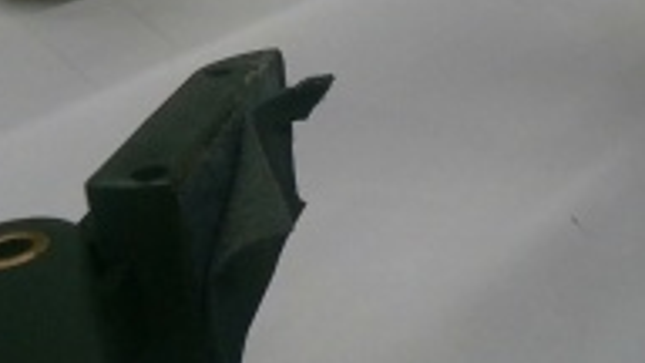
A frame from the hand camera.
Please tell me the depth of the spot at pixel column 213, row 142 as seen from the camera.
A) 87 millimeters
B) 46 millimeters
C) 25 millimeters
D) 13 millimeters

A)

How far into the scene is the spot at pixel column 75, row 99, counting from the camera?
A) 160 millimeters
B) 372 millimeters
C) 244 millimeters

C)

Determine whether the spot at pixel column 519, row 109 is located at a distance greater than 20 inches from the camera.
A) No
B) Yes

A)

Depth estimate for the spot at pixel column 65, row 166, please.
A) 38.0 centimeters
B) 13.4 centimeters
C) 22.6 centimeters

C)

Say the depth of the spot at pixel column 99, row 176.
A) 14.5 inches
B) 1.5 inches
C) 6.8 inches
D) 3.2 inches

D)

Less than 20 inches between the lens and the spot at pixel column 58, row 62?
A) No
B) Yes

B)

